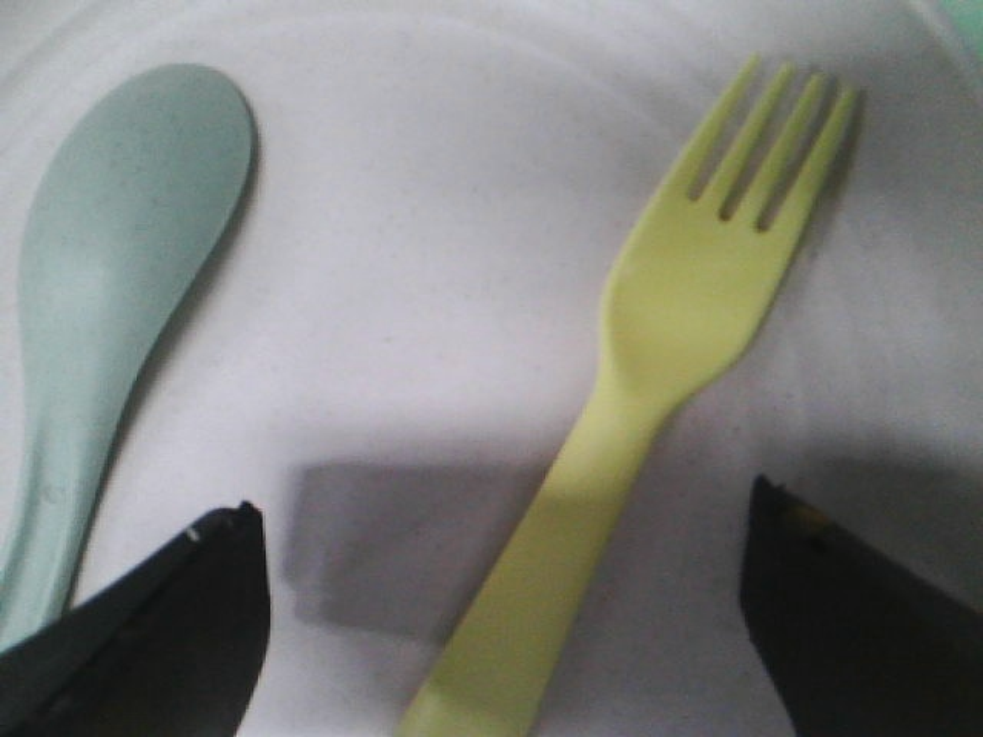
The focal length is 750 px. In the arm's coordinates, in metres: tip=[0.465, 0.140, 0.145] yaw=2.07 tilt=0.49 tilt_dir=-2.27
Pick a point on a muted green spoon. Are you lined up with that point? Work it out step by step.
Muted green spoon: pixel (145, 183)
Going straight down, the gripper lands at: (518, 545)
Error right in the picture ≈ -0.063 m
Error up in the picture ≈ 0.064 m
Picture right, in the arm's axes = (cos(yaw), sin(yaw)) = (cos(2.07), sin(2.07)) = (-0.479, 0.878)
Picture up, in the arm's axes = (-sin(yaw), cos(yaw)) = (-0.878, -0.479)
Move = error right * picture right + error up * picture up = -0.063 * (-0.479, 0.878) + 0.064 * (-0.878, -0.479) = (-0.026, -0.086) m
Goal = tip + move = (0.465, 0.140) + (-0.026, -0.086) = (0.439, 0.054) m
Length of the move = sqrt((-0.026)^2 + (-0.086)^2) = 0.090 m
Lined up (within 0.02 m)? 0.090 >= 0.02, so no
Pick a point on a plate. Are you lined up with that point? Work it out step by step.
Plate: pixel (374, 375)
Going straight down, the gripper lands at: (518, 545)
Error right in the picture ≈ -0.027 m
Error up in the picture ≈ 0.030 m
Picture right, in the arm's axes = (cos(yaw), sin(yaw)) = (cos(2.07), sin(2.07)) = (-0.479, 0.878)
Picture up, in the arm's axes = (-sin(yaw), cos(yaw)) = (-0.878, -0.479)
Move = error right * picture right + error up * picture up = -0.027 * (-0.479, 0.878) + 0.030 * (-0.878, -0.479) = (-0.013, -0.038) m
Goal = tip + move = (0.465, 0.140) + (-0.013, -0.038) = (0.452, 0.102) m
Length of the move = sqrt((-0.013)^2 + (-0.038)^2) = 0.040 m
Lined up (within 0.02 m)? 0.040 >= 0.02, so no
